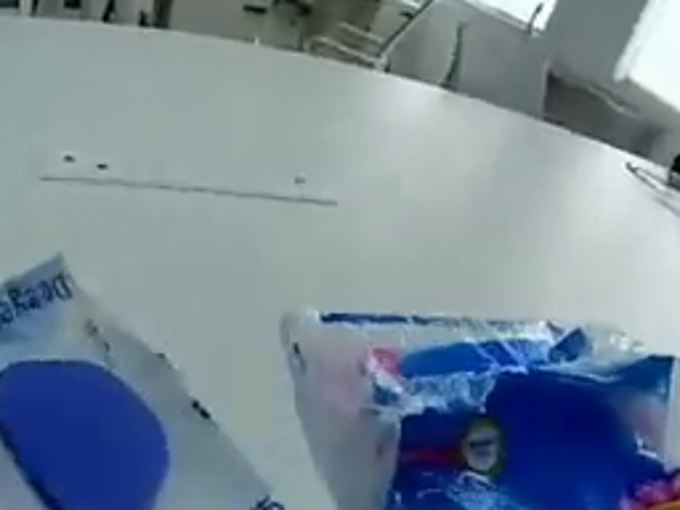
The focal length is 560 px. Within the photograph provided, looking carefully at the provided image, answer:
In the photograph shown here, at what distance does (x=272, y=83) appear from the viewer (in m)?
0.824

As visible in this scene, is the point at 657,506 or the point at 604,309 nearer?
the point at 657,506

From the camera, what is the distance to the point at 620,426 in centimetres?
14.6

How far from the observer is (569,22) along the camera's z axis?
280.6 cm

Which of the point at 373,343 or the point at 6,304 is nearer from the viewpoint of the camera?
the point at 373,343

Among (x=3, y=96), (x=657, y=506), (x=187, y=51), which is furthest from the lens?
(x=187, y=51)

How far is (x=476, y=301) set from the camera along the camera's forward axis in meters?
0.477

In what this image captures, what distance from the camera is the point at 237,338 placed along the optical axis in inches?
13.64

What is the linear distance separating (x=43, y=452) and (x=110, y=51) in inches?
27.39

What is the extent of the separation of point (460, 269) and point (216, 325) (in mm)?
253

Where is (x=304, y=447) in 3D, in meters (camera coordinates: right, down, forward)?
(-0.020, 0.104, 0.292)

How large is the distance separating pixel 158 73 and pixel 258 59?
0.250 metres

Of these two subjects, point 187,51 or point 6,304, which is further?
point 187,51

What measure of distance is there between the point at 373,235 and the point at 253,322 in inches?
7.35

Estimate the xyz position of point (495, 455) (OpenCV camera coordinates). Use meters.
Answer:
(0.040, 0.051, 0.134)

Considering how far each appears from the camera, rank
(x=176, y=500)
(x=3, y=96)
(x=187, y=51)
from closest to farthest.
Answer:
(x=176, y=500)
(x=3, y=96)
(x=187, y=51)

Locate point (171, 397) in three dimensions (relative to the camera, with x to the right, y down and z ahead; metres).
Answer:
(-0.088, 0.072, 0.275)

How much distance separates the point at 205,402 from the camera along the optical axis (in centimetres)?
29.6

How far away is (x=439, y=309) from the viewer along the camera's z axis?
0.445m

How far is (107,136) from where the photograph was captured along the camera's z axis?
523 mm

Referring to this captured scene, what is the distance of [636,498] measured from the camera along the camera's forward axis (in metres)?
0.143

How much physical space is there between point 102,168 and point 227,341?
230 mm

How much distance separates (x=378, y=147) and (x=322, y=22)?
3.298 metres
